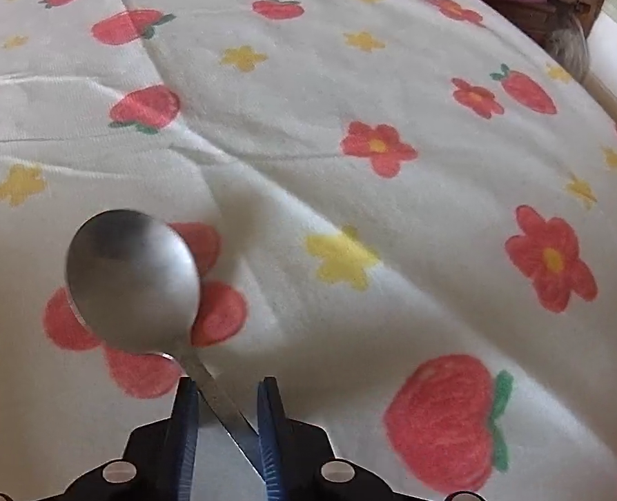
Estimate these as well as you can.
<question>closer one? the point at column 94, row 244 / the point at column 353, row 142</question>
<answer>The nearer one is the point at column 94, row 244.</answer>
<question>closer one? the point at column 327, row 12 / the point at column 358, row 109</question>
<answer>The nearer one is the point at column 358, row 109.</answer>
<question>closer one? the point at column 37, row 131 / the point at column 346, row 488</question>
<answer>The nearer one is the point at column 346, row 488.</answer>
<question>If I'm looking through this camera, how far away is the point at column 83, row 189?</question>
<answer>About 15.7 cm.</answer>
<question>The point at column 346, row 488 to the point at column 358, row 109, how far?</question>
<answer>I'd say 17.8 cm.</answer>
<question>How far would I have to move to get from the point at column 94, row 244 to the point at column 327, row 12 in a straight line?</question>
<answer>Somewhere around 23.3 cm.</answer>
